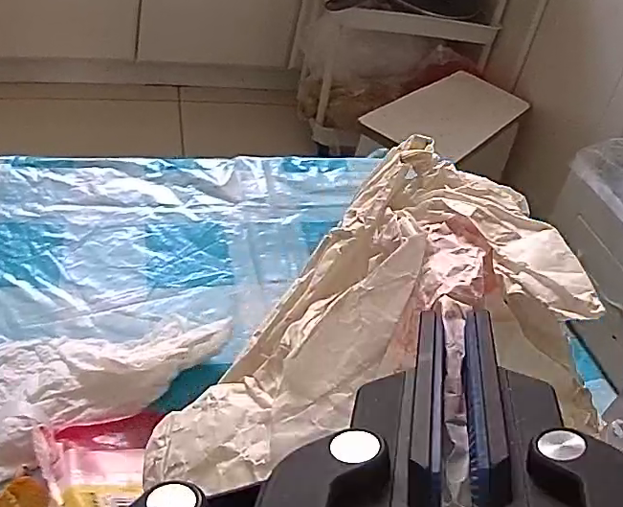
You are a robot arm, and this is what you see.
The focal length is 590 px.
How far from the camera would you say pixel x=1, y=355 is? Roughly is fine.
Roughly 29 centimetres.
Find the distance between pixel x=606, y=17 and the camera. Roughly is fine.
Roughly 86 centimetres.
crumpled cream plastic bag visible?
Yes.
